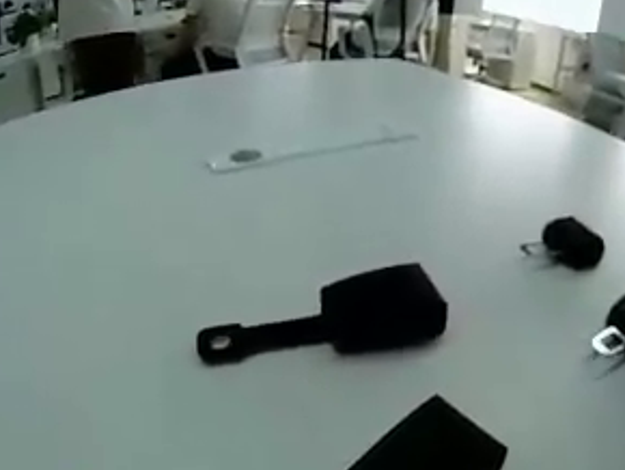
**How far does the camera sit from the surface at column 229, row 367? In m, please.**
0.269 metres, roughly.

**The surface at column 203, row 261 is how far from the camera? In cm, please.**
The depth is 36.7 centimetres.

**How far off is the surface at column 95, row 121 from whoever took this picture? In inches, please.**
Maybe 29.5 inches.

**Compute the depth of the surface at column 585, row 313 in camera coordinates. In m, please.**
The surface at column 585, row 313 sits about 0.304 metres away.

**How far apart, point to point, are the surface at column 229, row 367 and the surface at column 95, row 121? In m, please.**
About 0.658 metres.

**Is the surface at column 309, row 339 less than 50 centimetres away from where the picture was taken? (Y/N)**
Y.

